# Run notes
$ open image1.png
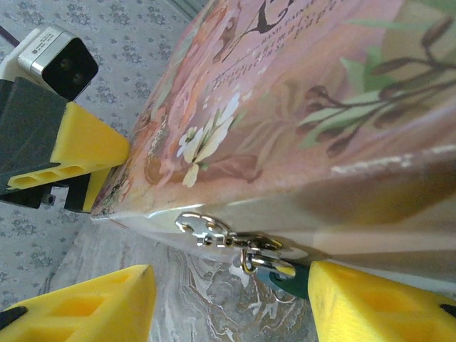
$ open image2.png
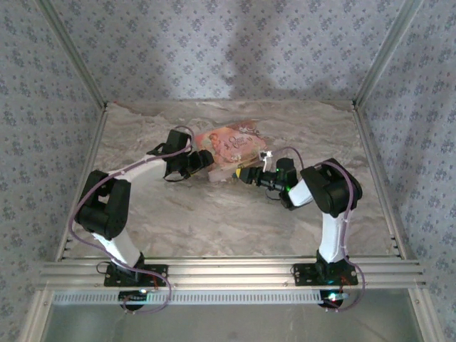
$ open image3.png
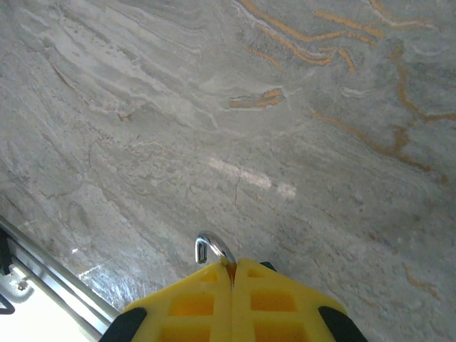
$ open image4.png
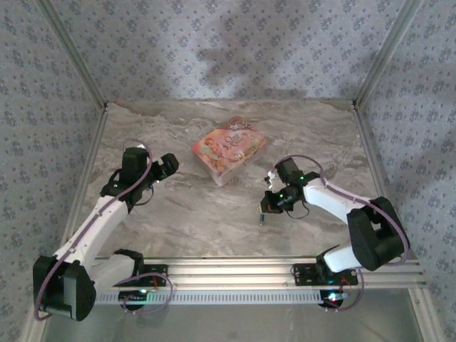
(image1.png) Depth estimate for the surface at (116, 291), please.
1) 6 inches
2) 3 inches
2) 3 inches
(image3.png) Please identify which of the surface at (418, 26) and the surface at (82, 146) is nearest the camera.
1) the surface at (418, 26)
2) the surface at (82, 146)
1) the surface at (418, 26)
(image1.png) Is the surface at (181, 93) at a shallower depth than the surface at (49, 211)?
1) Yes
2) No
1) Yes
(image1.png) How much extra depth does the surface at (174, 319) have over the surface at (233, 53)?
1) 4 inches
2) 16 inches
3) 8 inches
1) 4 inches
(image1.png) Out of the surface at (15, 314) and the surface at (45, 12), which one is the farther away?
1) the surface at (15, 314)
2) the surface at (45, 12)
2) the surface at (45, 12)
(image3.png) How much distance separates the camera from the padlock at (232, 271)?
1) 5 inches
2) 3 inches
2) 3 inches
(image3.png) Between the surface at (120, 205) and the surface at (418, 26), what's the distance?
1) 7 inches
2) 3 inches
1) 7 inches
